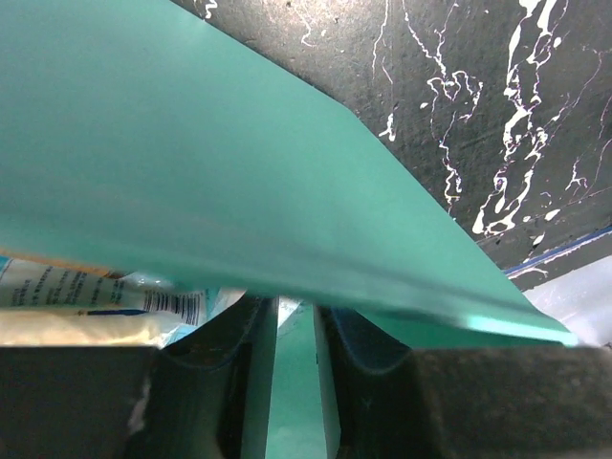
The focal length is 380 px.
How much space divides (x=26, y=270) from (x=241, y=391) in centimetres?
11.6

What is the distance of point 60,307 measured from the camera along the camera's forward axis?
13.3 cm

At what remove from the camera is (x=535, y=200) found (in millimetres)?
272

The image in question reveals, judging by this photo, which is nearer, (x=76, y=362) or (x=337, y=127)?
(x=76, y=362)

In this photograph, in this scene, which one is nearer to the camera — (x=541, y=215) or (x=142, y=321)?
(x=142, y=321)

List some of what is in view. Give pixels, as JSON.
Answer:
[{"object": "medicine kit", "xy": [191, 143]}]

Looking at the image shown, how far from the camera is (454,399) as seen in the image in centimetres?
3.0

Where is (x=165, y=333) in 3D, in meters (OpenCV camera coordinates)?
(-0.052, 0.040, 0.147)

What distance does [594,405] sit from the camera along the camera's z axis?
0.03m

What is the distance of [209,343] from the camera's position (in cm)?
7.8

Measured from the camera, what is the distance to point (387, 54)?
15.7 cm

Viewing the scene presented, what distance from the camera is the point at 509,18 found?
0.16 meters

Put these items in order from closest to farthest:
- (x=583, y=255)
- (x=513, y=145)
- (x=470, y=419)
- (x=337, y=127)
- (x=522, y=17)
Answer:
(x=470, y=419), (x=337, y=127), (x=522, y=17), (x=513, y=145), (x=583, y=255)

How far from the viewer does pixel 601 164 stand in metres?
0.27

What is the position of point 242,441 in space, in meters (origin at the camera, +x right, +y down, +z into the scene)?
(-0.010, 0.038, 0.068)

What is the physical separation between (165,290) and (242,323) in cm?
8.1

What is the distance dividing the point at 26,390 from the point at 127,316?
119mm

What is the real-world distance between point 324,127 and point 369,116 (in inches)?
2.74
